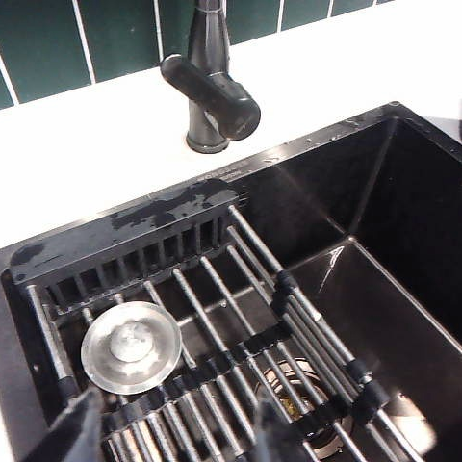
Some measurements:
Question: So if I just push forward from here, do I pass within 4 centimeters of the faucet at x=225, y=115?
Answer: Yep

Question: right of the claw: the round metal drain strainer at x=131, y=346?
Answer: Nope

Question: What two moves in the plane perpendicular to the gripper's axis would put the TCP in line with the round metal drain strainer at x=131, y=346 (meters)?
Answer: 0.069 meters to the left, 0.188 meters down

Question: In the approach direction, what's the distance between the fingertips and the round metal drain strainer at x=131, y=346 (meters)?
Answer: Approximately 0.214 meters

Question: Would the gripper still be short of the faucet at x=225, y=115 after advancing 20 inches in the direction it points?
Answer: Nope

